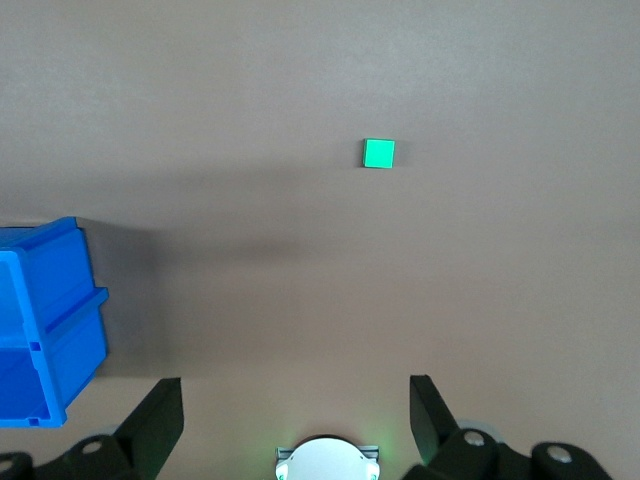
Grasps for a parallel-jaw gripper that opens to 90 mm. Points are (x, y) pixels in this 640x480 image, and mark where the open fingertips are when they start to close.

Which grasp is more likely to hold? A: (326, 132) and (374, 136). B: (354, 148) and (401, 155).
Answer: B

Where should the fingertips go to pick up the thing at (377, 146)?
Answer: [[356, 150], [398, 153]]

